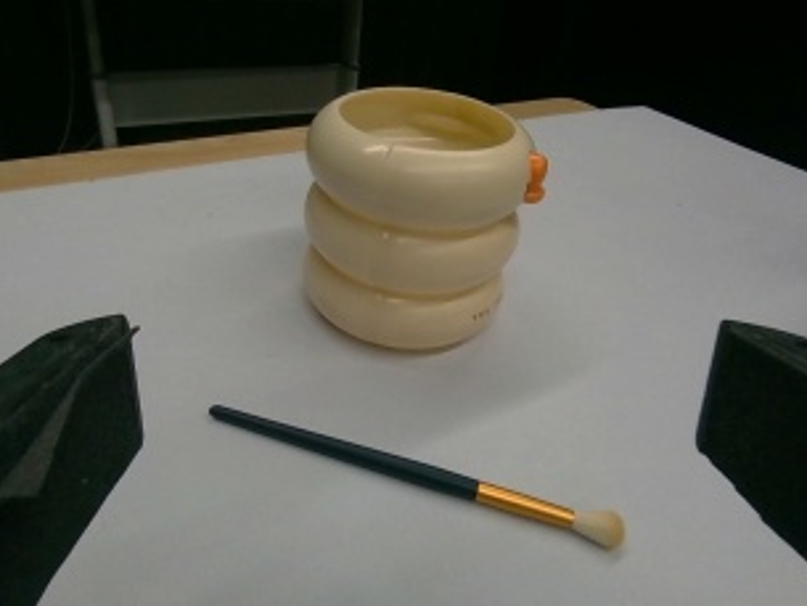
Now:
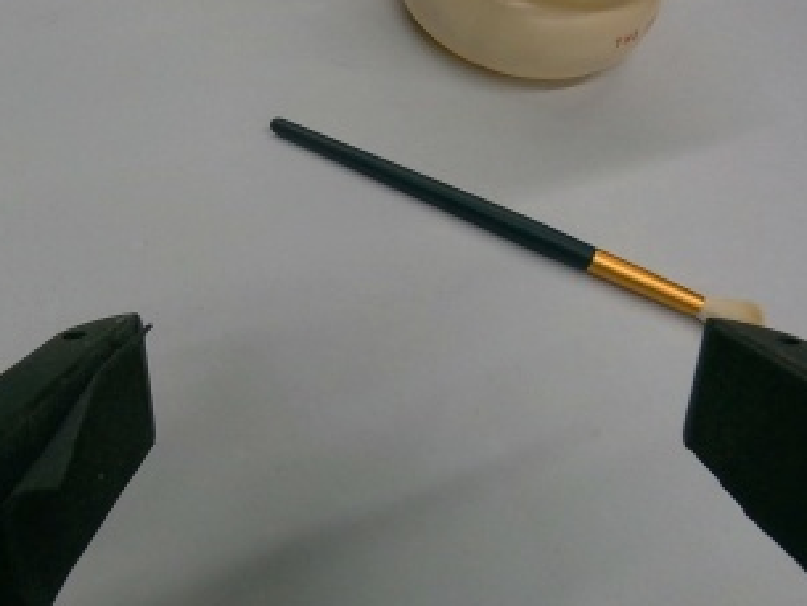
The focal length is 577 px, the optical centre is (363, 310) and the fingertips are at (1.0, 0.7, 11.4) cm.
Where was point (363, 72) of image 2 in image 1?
[285, 360]
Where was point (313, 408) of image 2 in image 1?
out of view
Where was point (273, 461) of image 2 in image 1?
out of view
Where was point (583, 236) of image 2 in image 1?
[467, 472]
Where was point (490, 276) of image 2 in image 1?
[396, 517]
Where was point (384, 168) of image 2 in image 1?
[304, 436]
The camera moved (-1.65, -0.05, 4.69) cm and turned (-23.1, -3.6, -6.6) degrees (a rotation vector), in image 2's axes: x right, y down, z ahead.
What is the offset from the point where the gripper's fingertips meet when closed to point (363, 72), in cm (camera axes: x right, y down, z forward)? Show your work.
In image 1: (285, 360)
Lens distortion: small
With the camera's turn undone = (285, 360) rotated by (23.1, 3.6, 6.6) degrees = (328, 114)
Parallax in y = 114 - 72 = 42 px
Pixels from centre = 114 - 310 = -196 px
Depth = (focal length * move down - pixels from centre * move ahead) / parallax = (577 * (-0.05) - (-196) * 4.69) / 42 = (-28.85 - (-919.24)) / 42 = 890.39 / 42 = 21.2 cm
Right of the camera = (x - centre x) * depth / focal length = (363 - 363) * 21.2 / 577 = 0.0 cm
Down from the camera = (y - centre y) * depth / focal length = (72 - 310) * 21.2 / 577 = -8.7 cm
From the fingertips = (right, down, depth) - fingertips = (0.0, -8.7, 21.2) - (1.0, 0.7, 11.4) = (-1.0, -9.4, 9.8) cm
Between the fingers? no
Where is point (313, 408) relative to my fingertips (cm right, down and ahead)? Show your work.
In image 1: out of view, so can't triangulate
Depth: about 14.5 cm
Right of the camera = (x - centre x) * depth / focal length = (313 - 363) * 14.5 / 577 = -1.3 cm
Down from the camera = (y - centre y) * depth / focal length = (408 - 310) * 14.5 / 577 = 2.5 cm
From the fingertips = (right, down, depth) - fingertips = (-1.3, 2.5, 14.5) - (1.0, 0.7, 11.4) = (-2.3, 1.8, 3.1) cm
Between the fingers? no
